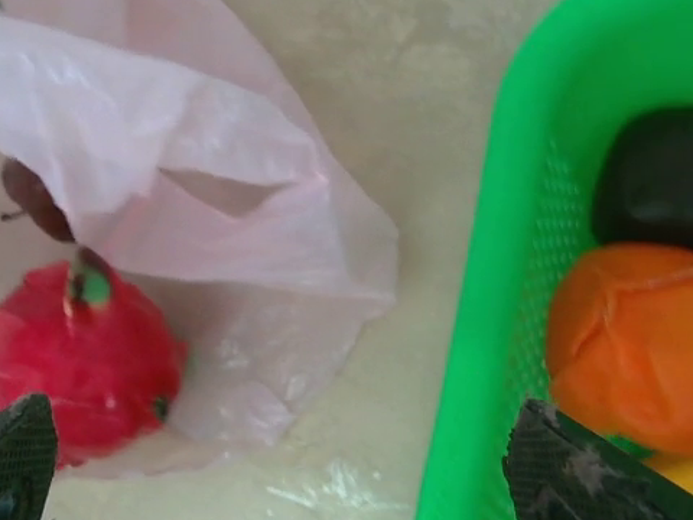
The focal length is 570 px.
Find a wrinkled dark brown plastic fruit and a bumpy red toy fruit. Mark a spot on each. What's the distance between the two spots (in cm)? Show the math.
Wrinkled dark brown plastic fruit: pixel (669, 188), depth ≈ 19.6 cm
Bumpy red toy fruit: pixel (78, 338), depth ≈ 24.3 cm
Gap across the image ≈ 23.0 cm
Depth gap = 24.3 − 19.6 = 4.7 cm
Distance = √(gap across the image² + depth gap²) = √(23.0² + 4.7²) = 23.5 cm
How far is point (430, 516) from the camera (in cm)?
16.4
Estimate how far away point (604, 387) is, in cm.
18.4
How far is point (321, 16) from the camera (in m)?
0.351
